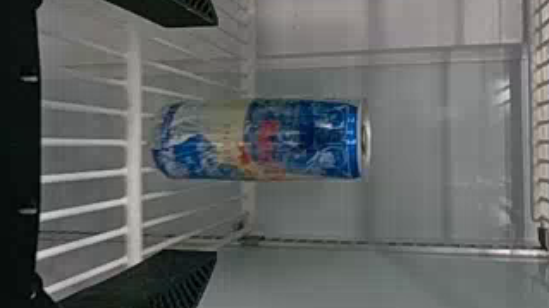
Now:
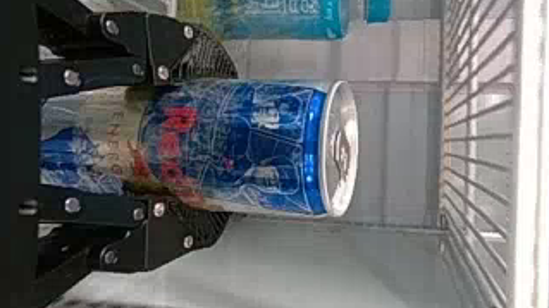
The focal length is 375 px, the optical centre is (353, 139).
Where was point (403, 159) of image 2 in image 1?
[474, 151]
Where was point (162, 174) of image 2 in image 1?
moved
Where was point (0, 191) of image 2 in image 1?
on the gripper
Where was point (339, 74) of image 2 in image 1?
[381, 39]
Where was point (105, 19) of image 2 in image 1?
moved
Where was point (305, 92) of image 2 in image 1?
moved
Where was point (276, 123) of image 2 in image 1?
moved
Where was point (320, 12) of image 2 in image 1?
out of view
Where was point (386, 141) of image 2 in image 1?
[449, 129]
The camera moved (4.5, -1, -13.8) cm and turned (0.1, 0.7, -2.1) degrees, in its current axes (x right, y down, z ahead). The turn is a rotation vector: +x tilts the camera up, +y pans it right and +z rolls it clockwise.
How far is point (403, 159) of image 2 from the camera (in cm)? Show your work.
Match in image 1: (474, 151)
Lens distortion: small
With the camera's turn undone = (474, 151) rotated by (-0.1, -0.7, 2.1) degrees = (468, 156)
Shift in x = 468 - 403 = 65 px
Pixels from centre = 468 - 353 = 115 px
Depth = (focal length * move right - pixels from centre * move ahead) / shift = (375 * 4.5 - 115 * (-13.8)) / 65 = (1687.5 - (-1587)) / 65 = 3274.5 / 65 = 50.4 cm
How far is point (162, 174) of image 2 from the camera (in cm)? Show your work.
Match in image 1: it moved, so can't triangulate
Depth by eye ≈ 13.6 cm
